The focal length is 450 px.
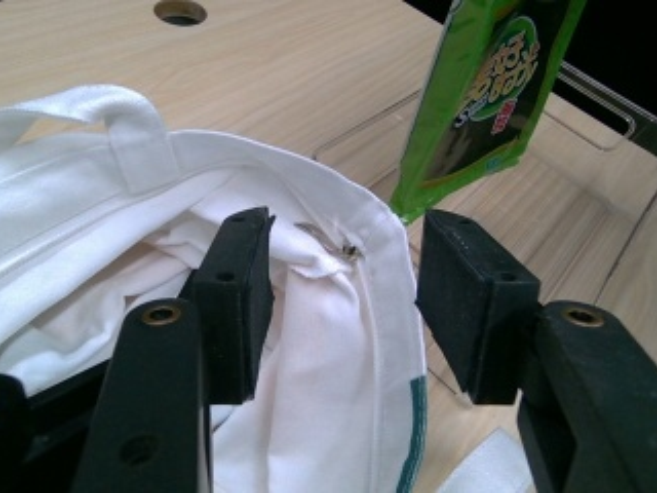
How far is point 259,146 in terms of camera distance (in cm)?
19.2

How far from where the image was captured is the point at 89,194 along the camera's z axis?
19.1 centimetres

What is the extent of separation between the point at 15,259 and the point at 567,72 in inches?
15.51

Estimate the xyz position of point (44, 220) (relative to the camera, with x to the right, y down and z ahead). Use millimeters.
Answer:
(-119, -11, 181)

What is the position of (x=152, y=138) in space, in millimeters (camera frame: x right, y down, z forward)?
(-74, -45, 185)

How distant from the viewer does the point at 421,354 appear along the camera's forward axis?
166 mm

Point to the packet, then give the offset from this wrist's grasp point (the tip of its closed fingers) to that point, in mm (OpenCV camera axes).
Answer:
(485, 93), offset (70, -77, 107)

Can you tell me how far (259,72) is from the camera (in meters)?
0.393

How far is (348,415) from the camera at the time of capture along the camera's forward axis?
7.80 inches

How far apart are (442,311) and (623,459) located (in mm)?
51

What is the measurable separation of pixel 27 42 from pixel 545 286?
0.444 m

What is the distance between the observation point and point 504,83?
223 millimetres

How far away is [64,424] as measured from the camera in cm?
6.6

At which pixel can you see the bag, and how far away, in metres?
(364, 235), 0.205 metres

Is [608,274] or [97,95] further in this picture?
[608,274]

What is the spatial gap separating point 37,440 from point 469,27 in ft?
0.635

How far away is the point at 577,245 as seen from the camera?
0.355 metres

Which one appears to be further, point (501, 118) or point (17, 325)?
point (501, 118)

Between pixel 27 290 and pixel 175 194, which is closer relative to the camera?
pixel 27 290
